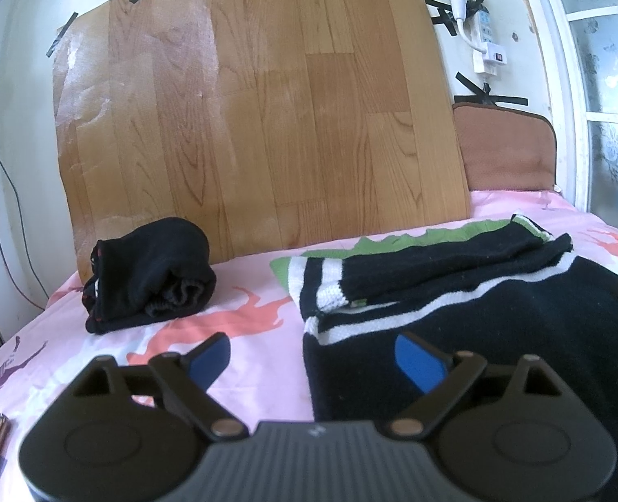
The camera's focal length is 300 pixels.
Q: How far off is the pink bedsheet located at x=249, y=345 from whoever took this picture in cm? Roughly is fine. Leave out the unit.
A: 24
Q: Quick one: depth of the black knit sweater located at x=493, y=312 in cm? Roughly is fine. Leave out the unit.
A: 20
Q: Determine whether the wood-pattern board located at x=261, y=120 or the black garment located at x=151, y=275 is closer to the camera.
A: black garment
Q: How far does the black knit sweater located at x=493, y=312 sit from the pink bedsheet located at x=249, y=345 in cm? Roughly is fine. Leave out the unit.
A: 20
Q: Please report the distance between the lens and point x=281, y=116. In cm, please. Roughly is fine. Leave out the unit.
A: 46
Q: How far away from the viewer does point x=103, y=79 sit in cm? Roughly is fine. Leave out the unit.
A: 39
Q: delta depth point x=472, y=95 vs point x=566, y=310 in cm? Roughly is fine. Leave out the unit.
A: 30
